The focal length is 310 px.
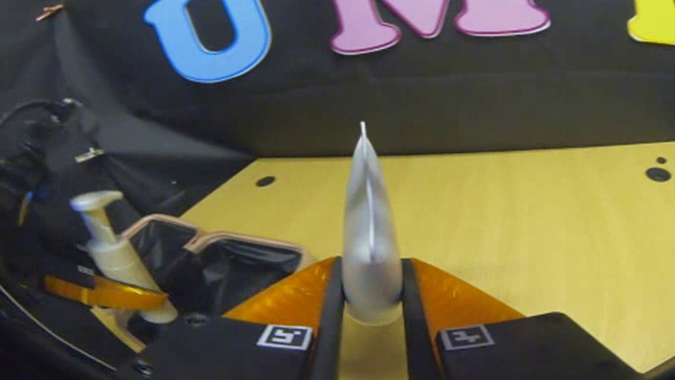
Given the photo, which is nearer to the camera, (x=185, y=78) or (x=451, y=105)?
(x=451, y=105)

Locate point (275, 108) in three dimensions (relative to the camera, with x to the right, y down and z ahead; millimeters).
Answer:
(-134, -191, 613)

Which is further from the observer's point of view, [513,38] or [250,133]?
[250,133]

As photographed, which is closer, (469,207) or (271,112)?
(469,207)

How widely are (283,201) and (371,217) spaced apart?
531 mm

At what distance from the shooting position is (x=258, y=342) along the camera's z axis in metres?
0.07

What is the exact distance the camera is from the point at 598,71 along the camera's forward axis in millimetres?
331

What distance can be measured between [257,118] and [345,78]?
24.3 centimetres

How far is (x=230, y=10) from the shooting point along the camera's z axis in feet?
1.53

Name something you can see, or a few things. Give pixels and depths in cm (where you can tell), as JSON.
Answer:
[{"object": "pump bottle", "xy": [114, 252]}, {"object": "suitcase", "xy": [214, 257], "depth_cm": 45.2}, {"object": "light wooden table", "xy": [539, 248], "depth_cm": 32.9}]

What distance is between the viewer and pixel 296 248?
0.39 meters

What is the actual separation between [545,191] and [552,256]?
150 mm

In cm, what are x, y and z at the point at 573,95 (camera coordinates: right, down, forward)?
(40.9, -17.3, 38.6)

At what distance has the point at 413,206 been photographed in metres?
0.50

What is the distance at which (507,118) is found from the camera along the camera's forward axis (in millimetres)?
471

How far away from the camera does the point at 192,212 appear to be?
0.69 m

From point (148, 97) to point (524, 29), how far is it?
0.87 meters

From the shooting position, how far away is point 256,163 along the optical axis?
0.84 metres
